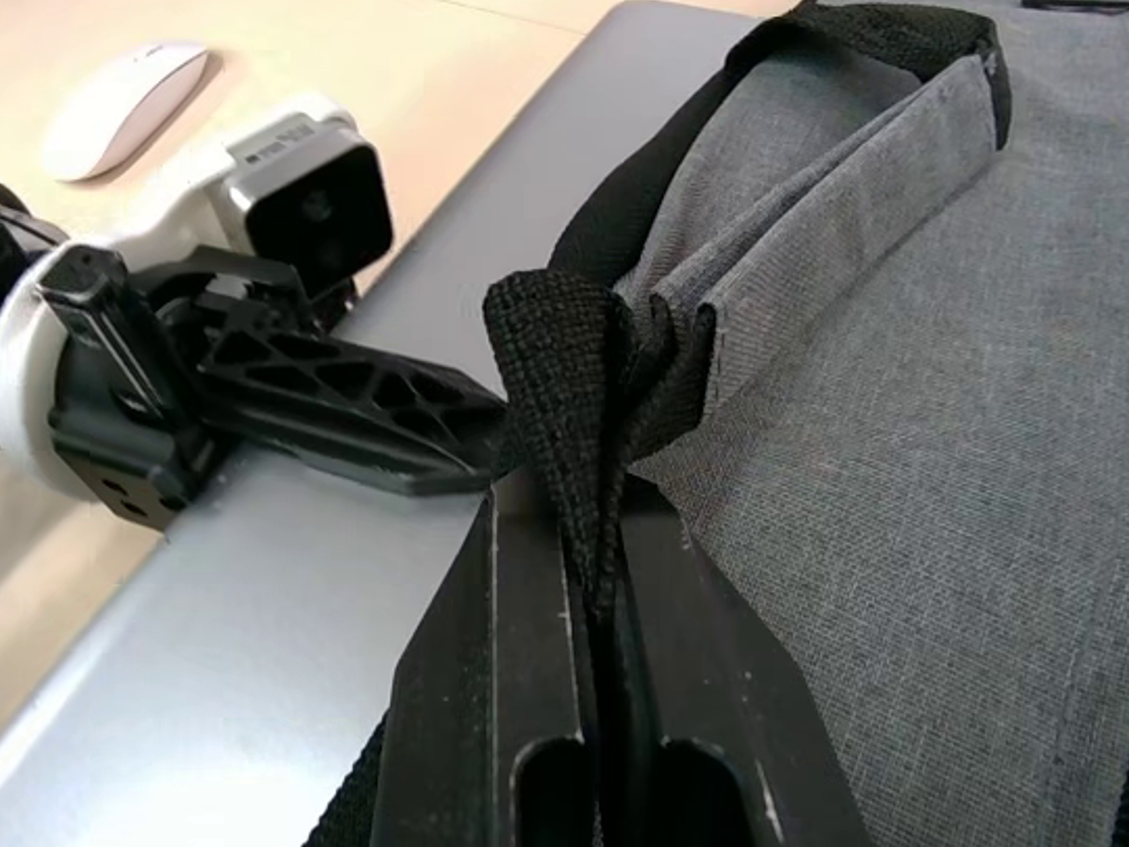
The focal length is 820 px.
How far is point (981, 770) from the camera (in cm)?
8.6
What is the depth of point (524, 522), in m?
0.075
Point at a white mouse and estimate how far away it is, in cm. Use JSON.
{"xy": [136, 92], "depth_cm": 43.3}
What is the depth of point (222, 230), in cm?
20.4
